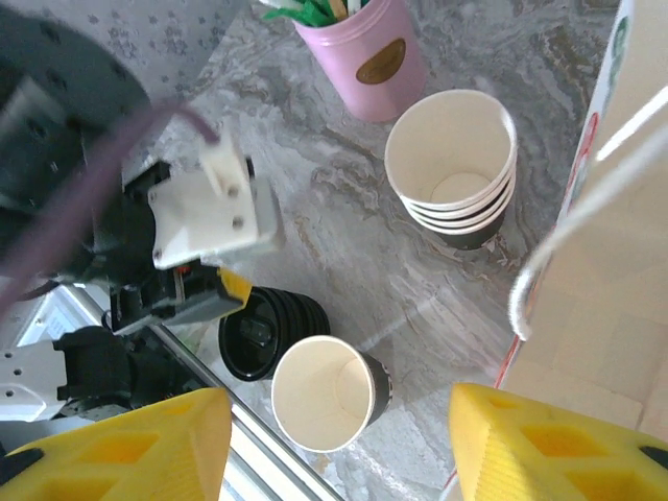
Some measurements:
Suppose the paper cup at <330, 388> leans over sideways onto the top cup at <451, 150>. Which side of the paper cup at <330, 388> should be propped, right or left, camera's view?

Right

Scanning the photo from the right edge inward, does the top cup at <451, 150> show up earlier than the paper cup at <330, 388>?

Yes

